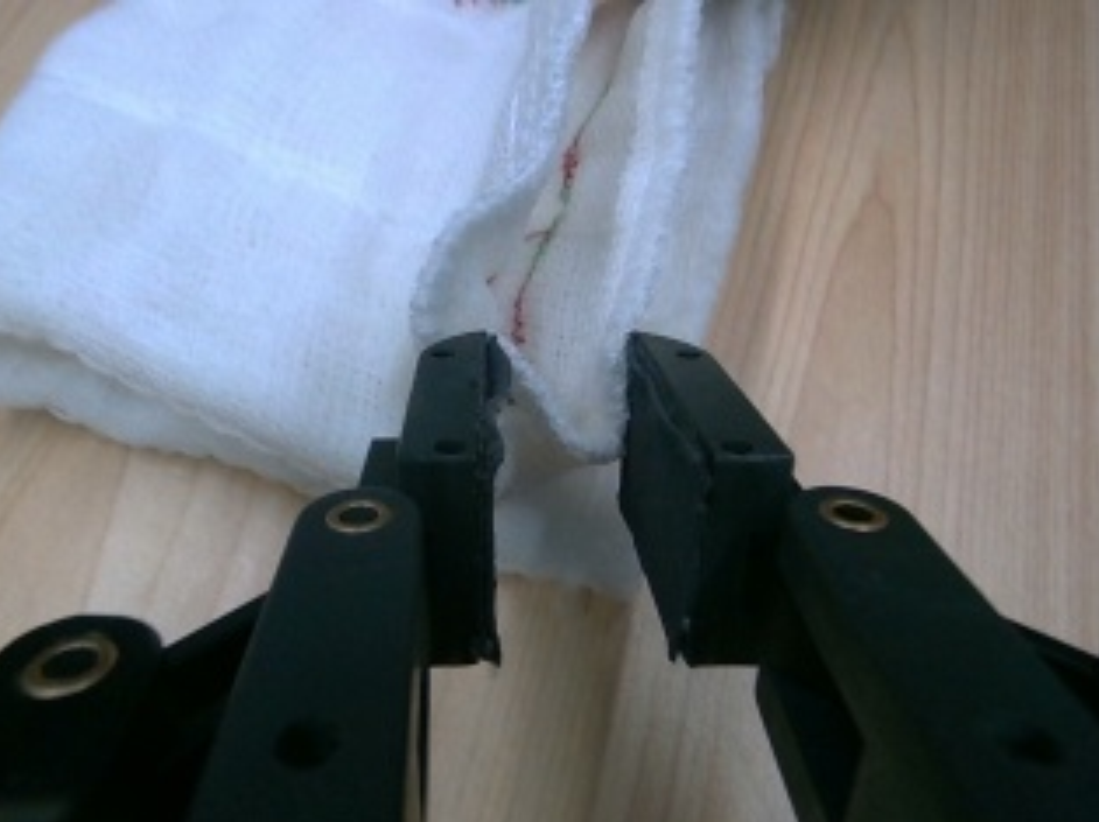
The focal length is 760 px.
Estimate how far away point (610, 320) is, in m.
0.101
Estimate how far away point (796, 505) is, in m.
0.074
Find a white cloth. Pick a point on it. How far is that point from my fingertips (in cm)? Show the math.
Where the fingertips would meet: pixel (575, 433), depth ~ 11.2 cm
White cloth: pixel (281, 187), depth ~ 12.9 cm
Ahead = object depth - fingertip depth = 12.9 - 11.2 = 1.7 cm
Right of the fingertips ~ -4.8 cm
Down from the fingertips ~ -4.2 cm
Straight-line distance = sqrt(ahead**2 + right**2 + down**2) = sqrt(1.7**2 + (-4.8)**2 + (-4.2)**2) = 6.6 cm
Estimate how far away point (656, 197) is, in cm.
10.4
